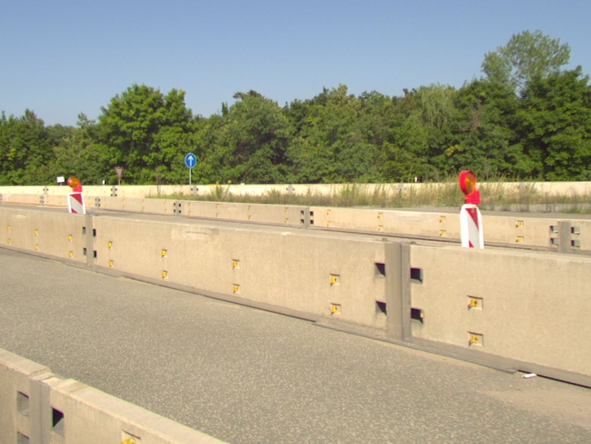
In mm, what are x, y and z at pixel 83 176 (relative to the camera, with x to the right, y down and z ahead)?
(-19120, -3983, 50574)

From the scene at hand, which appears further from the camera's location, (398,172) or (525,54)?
(525,54)

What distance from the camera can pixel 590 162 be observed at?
3990 cm

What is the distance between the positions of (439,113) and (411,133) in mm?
2657

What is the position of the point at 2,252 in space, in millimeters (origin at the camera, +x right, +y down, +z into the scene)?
(-6075, 602, 11635)

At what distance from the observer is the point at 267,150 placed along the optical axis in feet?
140

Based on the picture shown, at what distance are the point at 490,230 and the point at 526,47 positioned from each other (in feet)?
133

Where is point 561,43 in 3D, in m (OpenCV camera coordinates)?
(20.75, -13.59, 45.48)

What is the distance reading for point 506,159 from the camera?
41.8m

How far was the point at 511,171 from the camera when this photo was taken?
160ft

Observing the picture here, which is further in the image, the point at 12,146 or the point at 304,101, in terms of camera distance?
the point at 304,101

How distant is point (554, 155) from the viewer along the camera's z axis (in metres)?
42.5

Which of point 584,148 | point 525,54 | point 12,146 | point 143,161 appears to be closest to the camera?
point 584,148

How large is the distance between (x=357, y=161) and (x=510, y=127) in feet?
37.0

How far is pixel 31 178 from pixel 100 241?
168 feet

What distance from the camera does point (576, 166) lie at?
3970 centimetres

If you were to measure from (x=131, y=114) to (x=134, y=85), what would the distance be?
2.44 metres

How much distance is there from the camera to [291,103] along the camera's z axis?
212 ft

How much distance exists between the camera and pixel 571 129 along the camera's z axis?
3954 cm

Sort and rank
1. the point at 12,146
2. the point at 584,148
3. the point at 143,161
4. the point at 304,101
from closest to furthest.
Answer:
the point at 584,148, the point at 143,161, the point at 12,146, the point at 304,101

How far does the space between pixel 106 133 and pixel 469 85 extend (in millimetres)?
33224

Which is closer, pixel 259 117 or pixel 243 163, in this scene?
pixel 259 117

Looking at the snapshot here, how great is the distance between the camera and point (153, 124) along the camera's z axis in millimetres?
45972
